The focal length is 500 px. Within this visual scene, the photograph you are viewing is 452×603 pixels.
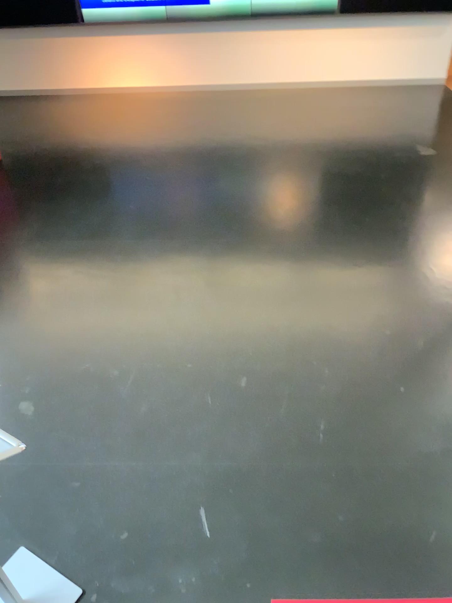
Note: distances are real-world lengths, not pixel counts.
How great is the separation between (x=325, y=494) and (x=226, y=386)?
0.75m

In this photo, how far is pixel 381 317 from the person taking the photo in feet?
9.88

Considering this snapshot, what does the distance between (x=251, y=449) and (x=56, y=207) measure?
2.95m

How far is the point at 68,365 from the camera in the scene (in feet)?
9.09

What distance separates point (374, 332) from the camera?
2916 mm

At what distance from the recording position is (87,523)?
6.74 feet

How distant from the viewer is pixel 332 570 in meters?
1.88

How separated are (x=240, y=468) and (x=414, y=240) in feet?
7.55

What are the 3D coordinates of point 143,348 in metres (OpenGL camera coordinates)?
(-0.47, -0.31, -2.86)

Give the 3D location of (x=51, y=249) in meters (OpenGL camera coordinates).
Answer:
(-1.30, 0.34, -3.74)

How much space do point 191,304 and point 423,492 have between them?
1.69 m

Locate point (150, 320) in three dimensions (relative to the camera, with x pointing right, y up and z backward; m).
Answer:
(-0.45, -0.15, -3.06)

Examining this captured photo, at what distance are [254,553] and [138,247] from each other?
7.79 feet

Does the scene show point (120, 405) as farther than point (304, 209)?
No

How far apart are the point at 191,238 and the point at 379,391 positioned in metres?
1.88

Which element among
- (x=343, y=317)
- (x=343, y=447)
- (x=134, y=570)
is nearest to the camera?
(x=134, y=570)

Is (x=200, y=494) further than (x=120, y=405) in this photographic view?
No

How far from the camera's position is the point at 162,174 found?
4.77 meters

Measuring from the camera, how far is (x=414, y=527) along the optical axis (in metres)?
2.00

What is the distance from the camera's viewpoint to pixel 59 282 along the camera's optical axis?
134 inches

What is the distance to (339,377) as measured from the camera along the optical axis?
105 inches

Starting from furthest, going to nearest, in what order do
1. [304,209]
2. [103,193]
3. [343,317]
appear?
[103,193]
[304,209]
[343,317]
